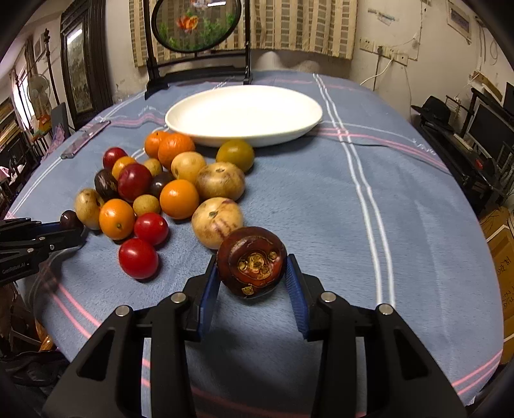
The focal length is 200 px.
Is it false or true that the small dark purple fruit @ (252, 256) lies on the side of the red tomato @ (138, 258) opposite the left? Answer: true
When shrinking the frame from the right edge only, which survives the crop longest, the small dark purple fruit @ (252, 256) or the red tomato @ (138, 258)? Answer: the red tomato
